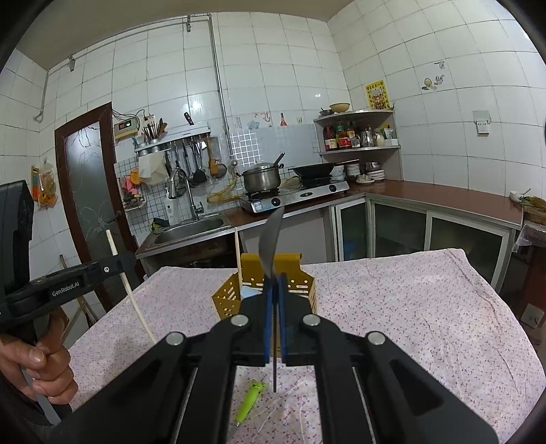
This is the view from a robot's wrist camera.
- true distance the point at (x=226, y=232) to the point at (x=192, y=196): 59 centimetres.
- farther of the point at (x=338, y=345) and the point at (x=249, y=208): The point at (x=249, y=208).
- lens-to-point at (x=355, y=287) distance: 46 centimetres.
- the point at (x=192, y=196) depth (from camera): 148 centimetres.
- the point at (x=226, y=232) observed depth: 109 centimetres.
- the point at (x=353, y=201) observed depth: 137 centimetres.
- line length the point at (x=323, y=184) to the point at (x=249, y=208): 53 centimetres.
